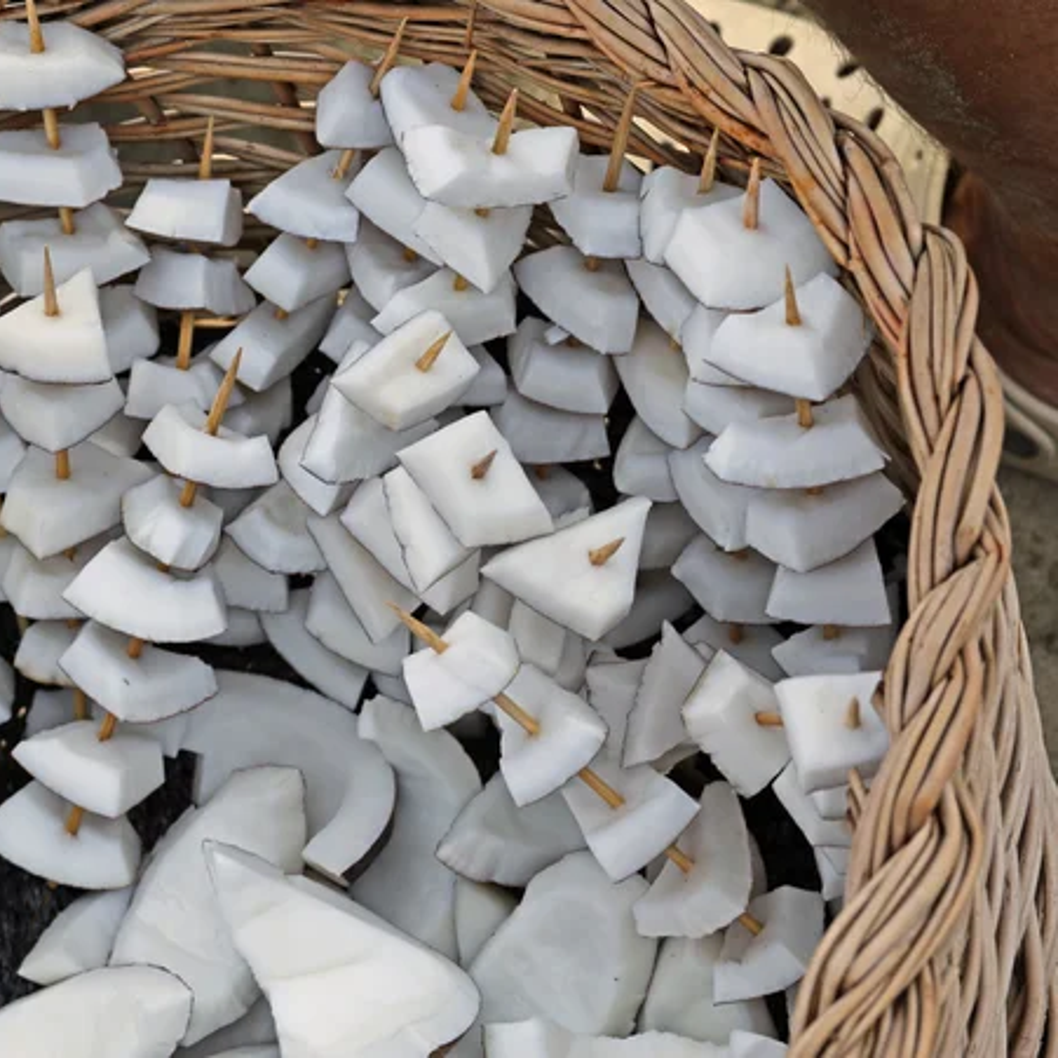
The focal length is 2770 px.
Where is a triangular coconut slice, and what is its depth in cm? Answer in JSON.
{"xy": [193, 901], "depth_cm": 97.0}
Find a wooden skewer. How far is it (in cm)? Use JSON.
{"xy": [582, 772], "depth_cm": 92.8}
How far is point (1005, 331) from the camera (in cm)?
114.6
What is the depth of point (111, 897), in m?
1.000
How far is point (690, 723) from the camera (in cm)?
91.0
